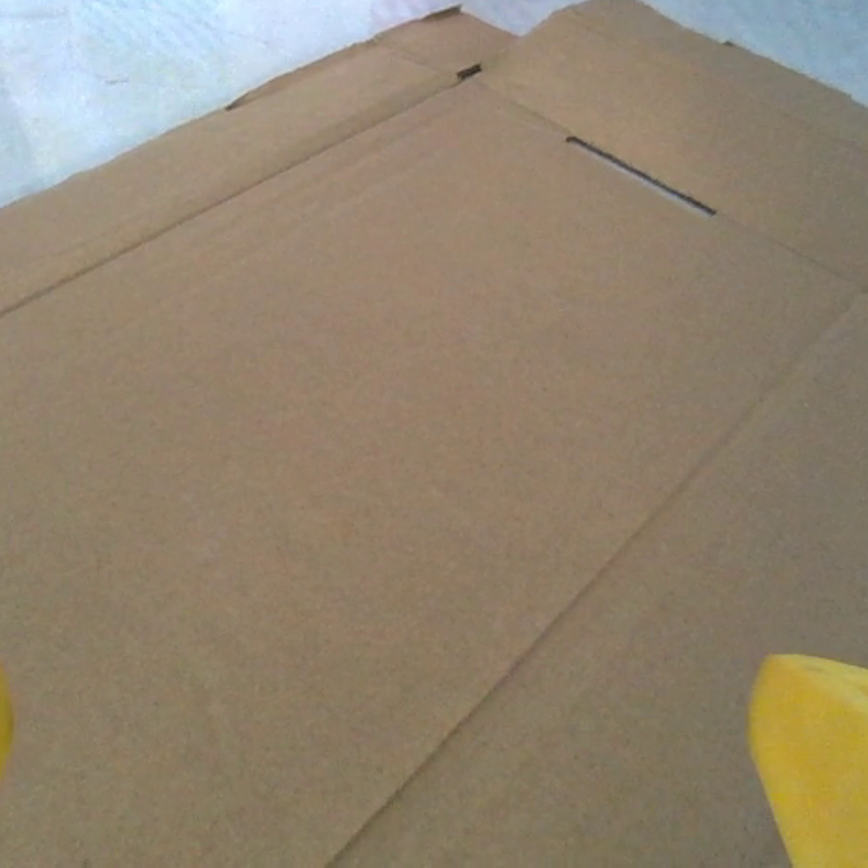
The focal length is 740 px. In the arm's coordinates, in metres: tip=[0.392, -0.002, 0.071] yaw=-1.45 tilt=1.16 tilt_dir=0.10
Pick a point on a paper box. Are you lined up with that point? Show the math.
Paper box: at (345, 402)
Spot straight below the gripper: (366, 801)
Error right in the picture ≈ -0.006 m
Error up in the picture ≈ 0.092 m
Picture right, in the arm's axes = (cos(yaw), sin(yaw)) = (cos(-1.45), sin(-1.45)) = (0.121, -0.993)
Picture up, in the arm's axes = (-sin(yaw), cos(yaw)) = (0.993, 0.121)
Move = error right * picture right + error up * picture up = -0.006 * (0.121, -0.993) + 0.092 * (0.993, 0.121) = (0.091, 0.017) m
Goal = tip + move = (0.392, -0.002) + (0.091, 0.017) = (0.483, 0.015) m
Distance to move = sqrt(0.091^2 + 0.017^2) = 0.093 m
Lined up (within 0.02 m)? 0.093 >= 0.02, so no
